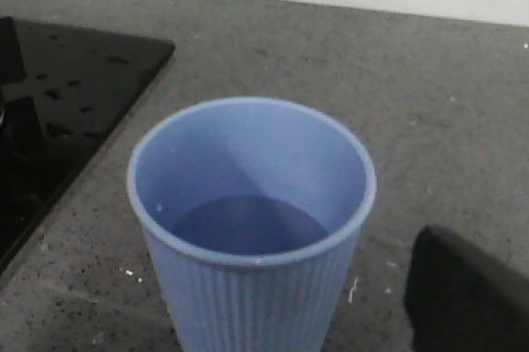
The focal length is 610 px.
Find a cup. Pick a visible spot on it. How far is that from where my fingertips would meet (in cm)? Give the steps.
Where the fingertips would meet: pixel (189, 274), depth ≈ 11.7 cm
Cup: pixel (251, 190), depth ≈ 25.8 cm
Forward = object depth - fingertip depth = 25.8 - 11.7 = 14.1 cm
Right of the fingertips ≈ 2.7 cm
Down from the fingertips ≈ 0.3 cm
Total distance = √(forward² + right² + down²) = √(14.1² + 2.7² + 0.3²) = 14.4 cm
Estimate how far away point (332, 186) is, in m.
0.231
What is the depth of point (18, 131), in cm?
39.7
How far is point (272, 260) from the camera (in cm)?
18.1
